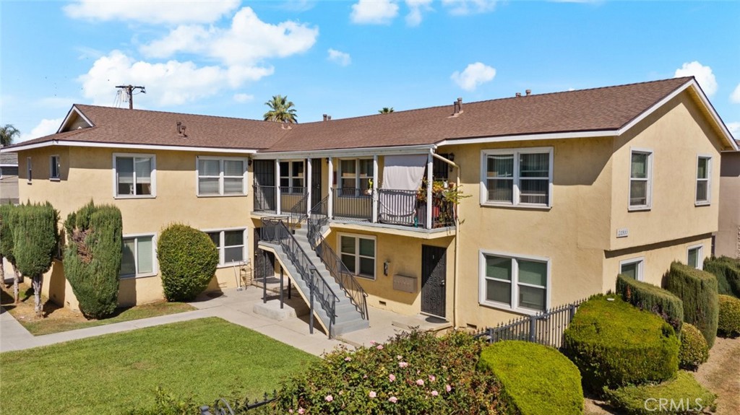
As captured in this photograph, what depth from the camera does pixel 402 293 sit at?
53.1 ft

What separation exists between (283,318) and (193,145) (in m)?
7.68

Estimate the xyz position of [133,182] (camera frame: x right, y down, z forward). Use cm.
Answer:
(-851, -91, 1734)

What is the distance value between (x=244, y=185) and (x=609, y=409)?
15.7m

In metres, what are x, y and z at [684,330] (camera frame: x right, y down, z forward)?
(7.51, 2.93, 11.50)

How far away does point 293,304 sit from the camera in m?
16.8

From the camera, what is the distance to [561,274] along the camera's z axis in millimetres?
12367

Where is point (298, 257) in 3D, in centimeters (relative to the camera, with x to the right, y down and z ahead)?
(-238, 165, 1593)

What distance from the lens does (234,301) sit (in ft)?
58.9

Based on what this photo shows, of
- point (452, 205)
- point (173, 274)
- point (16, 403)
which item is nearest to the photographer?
point (16, 403)

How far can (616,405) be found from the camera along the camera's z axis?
29.0 feet

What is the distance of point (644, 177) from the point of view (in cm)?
1287

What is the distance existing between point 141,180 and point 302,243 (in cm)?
642

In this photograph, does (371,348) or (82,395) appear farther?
(82,395)

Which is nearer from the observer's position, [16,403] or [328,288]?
[16,403]

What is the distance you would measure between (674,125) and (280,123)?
55.9ft

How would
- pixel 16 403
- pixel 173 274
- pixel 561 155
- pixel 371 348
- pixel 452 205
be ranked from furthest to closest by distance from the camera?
1. pixel 173 274
2. pixel 452 205
3. pixel 561 155
4. pixel 16 403
5. pixel 371 348

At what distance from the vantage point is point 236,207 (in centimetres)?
2006

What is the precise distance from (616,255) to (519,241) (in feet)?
7.77

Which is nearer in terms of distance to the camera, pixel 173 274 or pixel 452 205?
pixel 452 205

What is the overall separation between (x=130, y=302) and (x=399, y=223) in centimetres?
1013

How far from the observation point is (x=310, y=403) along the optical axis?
6.16 meters

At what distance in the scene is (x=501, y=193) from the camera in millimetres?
13578
